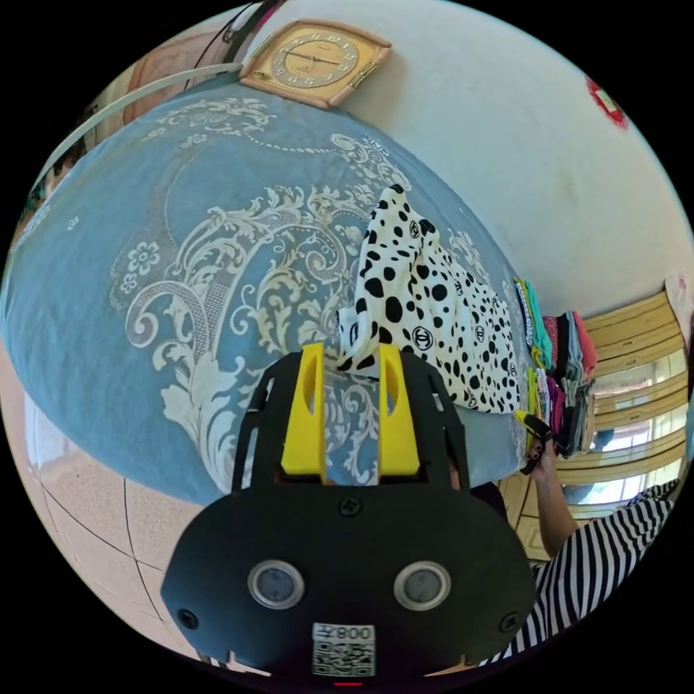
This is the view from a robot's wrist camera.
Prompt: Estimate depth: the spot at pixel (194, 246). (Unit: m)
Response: That's 0.188 metres.

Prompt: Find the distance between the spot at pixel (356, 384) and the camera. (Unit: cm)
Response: 26.5 centimetres or so.

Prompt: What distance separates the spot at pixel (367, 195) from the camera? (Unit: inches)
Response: The depth is 15.0 inches.

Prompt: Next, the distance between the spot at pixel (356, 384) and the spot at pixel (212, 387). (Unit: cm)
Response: Looks like 17.2 centimetres.

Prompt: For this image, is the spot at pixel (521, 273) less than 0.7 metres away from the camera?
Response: no

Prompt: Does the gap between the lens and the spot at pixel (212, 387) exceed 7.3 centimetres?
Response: yes

